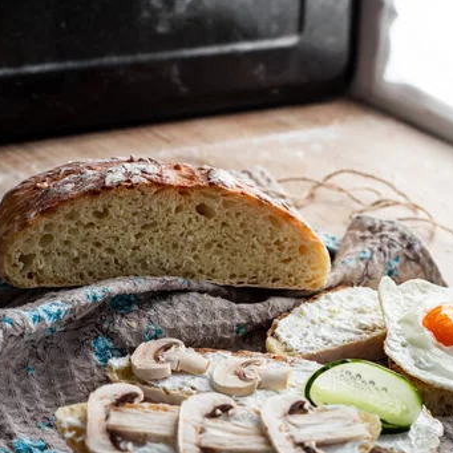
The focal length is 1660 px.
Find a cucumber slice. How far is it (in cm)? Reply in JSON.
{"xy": [367, 392], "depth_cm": 80.8}
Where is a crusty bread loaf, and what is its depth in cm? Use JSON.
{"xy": [150, 229], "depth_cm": 89.7}
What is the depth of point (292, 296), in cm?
93.4
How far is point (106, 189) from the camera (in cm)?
87.5
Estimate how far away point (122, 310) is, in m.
0.89
